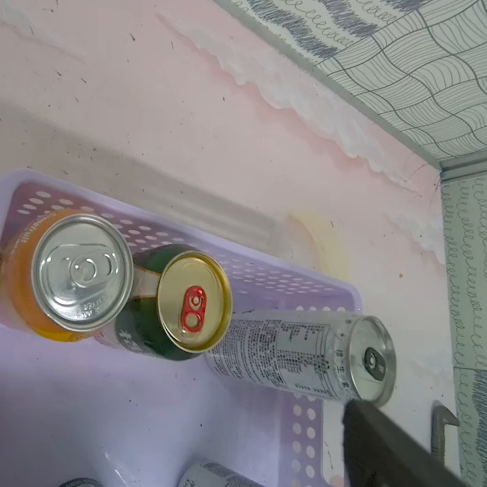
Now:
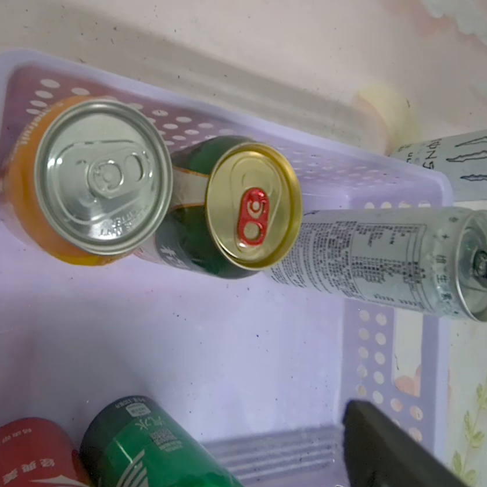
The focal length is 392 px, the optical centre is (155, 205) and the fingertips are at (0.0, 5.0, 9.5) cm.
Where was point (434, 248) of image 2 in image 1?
[334, 344]
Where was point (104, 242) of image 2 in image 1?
[77, 321]
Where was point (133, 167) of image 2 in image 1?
[104, 264]
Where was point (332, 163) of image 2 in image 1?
[264, 270]
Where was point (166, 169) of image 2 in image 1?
[129, 267]
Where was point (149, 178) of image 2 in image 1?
[115, 273]
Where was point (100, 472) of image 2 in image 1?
out of view
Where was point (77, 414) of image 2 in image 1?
out of view
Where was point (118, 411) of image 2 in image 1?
out of view
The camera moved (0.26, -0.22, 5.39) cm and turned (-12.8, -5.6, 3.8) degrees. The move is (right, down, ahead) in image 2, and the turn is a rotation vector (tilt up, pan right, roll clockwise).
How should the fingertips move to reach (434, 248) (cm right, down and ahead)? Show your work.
Match in image 1: (334, 344)
Lens distortion: small
Corrected for the turn = (334, 344) rotated by (12.8, 5.6, -3.8) degrees = (378, 243)
Disparity in x = 378 − 434 = -56 px
Pixels from centre = 378 − 155 = 223 px
Depth = (focal length × move right − pixels from centre × move ahead) ÷ disparity = (392 × 0.26 − 223 × 5.39) ÷ (-56) = (101.92 − 1201.97) ÷ (-56) = -1100.05 ÷ (-56) = 19.6 cm
Right of the camera = (x − centre x) × depth ÷ focal length = (434 − 155) × 19.6 ÷ 392 = 14.0 cm
Down from the camera = (y − centre y) × depth ÷ focal length = (248 − 205) × 19.6 ÷ 392 = 2.2 cm
Offset = (right, down, depth) − fingertips = (14.0, 2.2, 19.6) − (0.0, 5.0, 9.5) = (14.0, -2.8, 10.1) cm
Between the fingers? no
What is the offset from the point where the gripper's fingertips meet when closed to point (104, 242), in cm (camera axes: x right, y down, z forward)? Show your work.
Match in image 1: (77, 321)
Lens distortion: small, but non-square pixels can throw off triangulation
Depth ≈ 14.7 cm
Right of the camera = (x − centre x) × depth ÷ focal length = (104 − 155) × 14.7 ÷ 392 = -1.9 cm
Down from the camera = (y − centre y) × depth ÷ focal length = (242 − 205) × 14.7 ÷ 392 = 1.4 cm
Offset = (right, down, depth) − fingertips = (-1.9, 1.4, 14.7) − (0.0, 5.0, 9.5) = (-1.9, -3.6, 5.2) cm
Between the fingers? no
